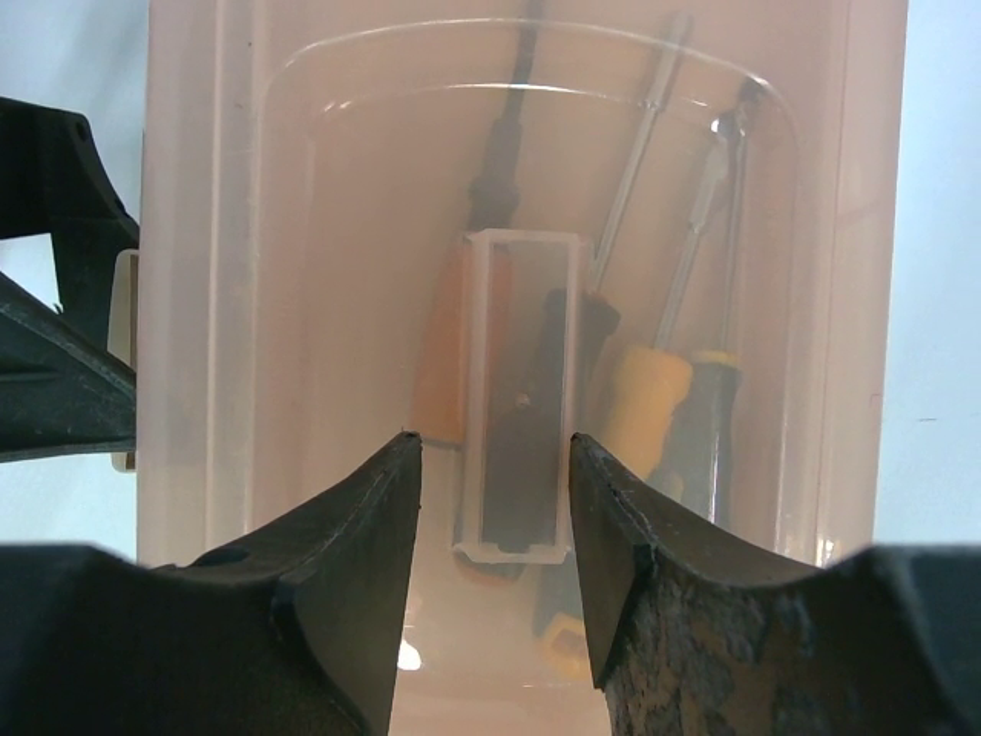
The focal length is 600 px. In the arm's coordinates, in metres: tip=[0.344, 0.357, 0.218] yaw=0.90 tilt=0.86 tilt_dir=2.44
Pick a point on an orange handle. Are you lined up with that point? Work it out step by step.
Orange handle: pixel (437, 368)
Spot straight below the gripper: (491, 441)
Offset right in the picture: about -0.016 m
Offset up in the picture: about 0.020 m
Picture right, in the arm's axes = (cos(yaw), sin(yaw)) = (cos(0.90), sin(0.90)) = (0.622, 0.783)
Picture up, in the arm's axes = (-sin(yaw), cos(yaw)) = (-0.783, 0.622)
Move = offset right * picture right + offset up * picture up = -0.016 * (0.622, 0.783) + 0.020 * (-0.783, 0.622) = (-0.026, 0.000) m
Target = tip + move = (0.344, 0.357) + (-0.026, 0.000) = (0.318, 0.357) m
Distance to move = sqrt((-0.026)^2 + 0.000^2) = 0.026 m
Lined up (within 0.02 m)? 0.026 >= 0.02, so no
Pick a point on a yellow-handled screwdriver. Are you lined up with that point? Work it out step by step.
Yellow-handled screwdriver: pixel (644, 405)
Spot straight below the gripper: (491, 441)
Offset right in the picture: about 0.049 m
Offset up in the picture: about 0.009 m
Picture right, in the arm's axes = (cos(yaw), sin(yaw)) = (cos(0.90), sin(0.90)) = (0.622, 0.783)
Picture up, in the arm's axes = (-sin(yaw), cos(yaw)) = (-0.783, 0.622)
Move = offset right * picture right + offset up * picture up = 0.049 * (0.622, 0.783) + 0.009 * (-0.783, 0.622) = (0.023, 0.044) m
Target = tip + move = (0.344, 0.357) + (0.023, 0.044) = (0.367, 0.401) m
Distance to move = sqrt(0.023^2 + 0.044^2) = 0.050 m
Lined up (within 0.02 m)? 0.050 >= 0.02, so no
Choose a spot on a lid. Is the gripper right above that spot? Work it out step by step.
Lid: pixel (307, 230)
Spot straight below the gripper: (491, 441)
Offset right in the picture: about -0.056 m
Offset up in the picture: about 0.062 m
Picture right, in the arm's axes = (cos(yaw), sin(yaw)) = (cos(0.90), sin(0.90)) = (0.622, 0.783)
Picture up, in the arm's axes = (-sin(yaw), cos(yaw)) = (-0.783, 0.622)
Move = offset right * picture right + offset up * picture up = -0.056 * (0.622, 0.783) + 0.062 * (-0.783, 0.622) = (-0.083, -0.005) m
Target = tip + move = (0.344, 0.357) + (-0.083, -0.005) = (0.261, 0.352) m
Distance to move = sqrt((-0.083)^2 + (-0.005)^2) = 0.083 m
Lined up (within 0.02 m)? 0.083 >= 0.02, so no
